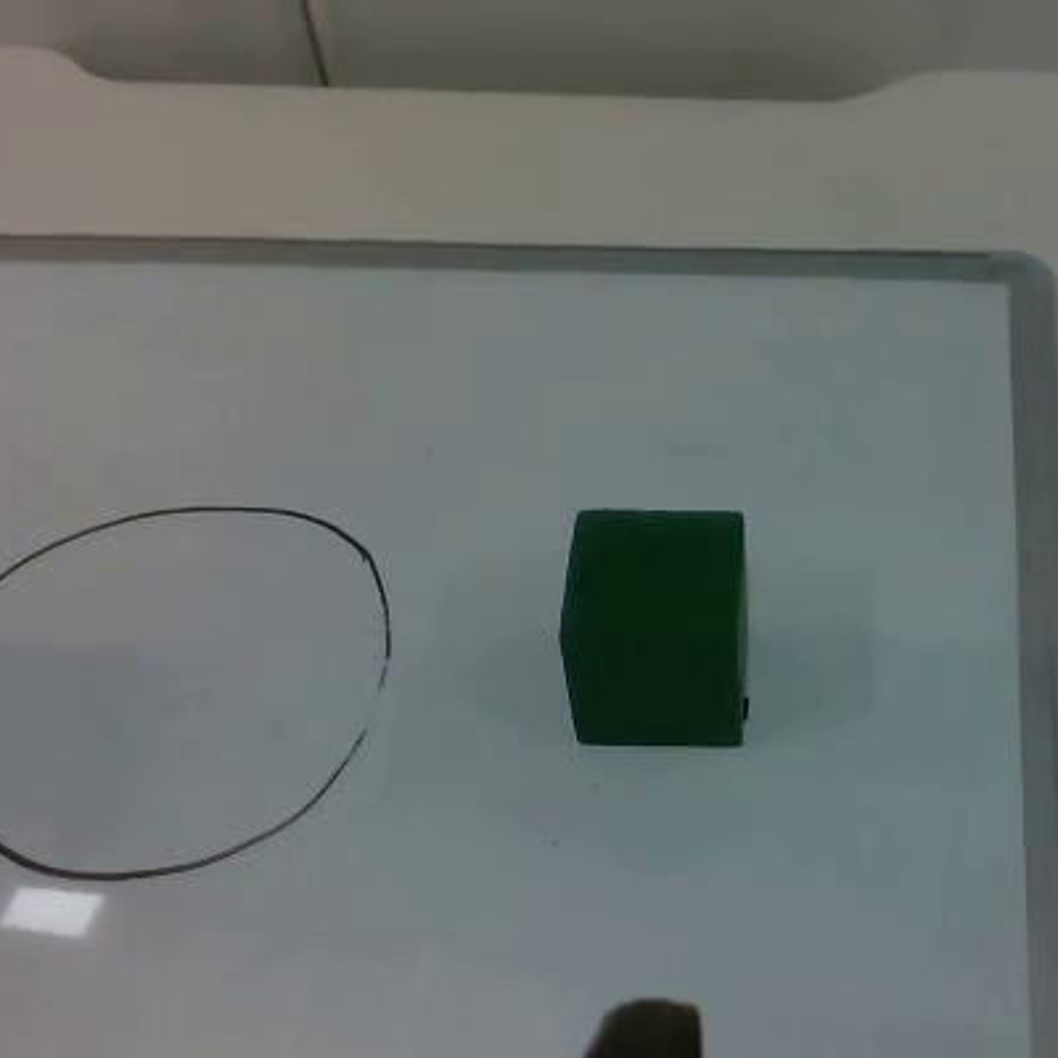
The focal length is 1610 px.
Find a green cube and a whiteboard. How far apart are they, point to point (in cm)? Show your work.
Green cube: at (657, 588), depth ≈ 43.7 cm
Whiteboard: at (358, 998), depth ≈ 42.1 cm
Offset across the image ≈ 13.2 cm
Depth offset = 43.7 - 42.1 = 1.6 cm
Total distance = sqrt(offset across the image^2 + depth offset^2) = sqrt(13.2^2 + 1.6^2) = 13.3 cm
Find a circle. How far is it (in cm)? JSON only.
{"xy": [152, 694], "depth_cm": 49.0}
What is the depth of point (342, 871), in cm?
44.6
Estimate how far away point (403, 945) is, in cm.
43.0
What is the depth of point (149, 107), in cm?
71.4
